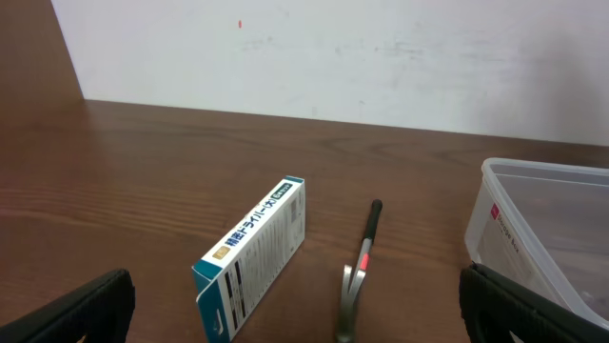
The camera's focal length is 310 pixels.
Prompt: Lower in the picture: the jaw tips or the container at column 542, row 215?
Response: the jaw tips

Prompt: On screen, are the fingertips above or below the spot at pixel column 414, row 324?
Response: above

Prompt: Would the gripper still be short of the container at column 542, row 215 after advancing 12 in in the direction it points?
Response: no

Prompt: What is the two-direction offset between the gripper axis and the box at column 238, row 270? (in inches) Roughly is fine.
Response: left 2 / down 4

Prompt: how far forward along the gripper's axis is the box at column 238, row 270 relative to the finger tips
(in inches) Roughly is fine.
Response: 4

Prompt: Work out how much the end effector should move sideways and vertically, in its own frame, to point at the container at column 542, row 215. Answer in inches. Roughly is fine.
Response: right 10 / down 4

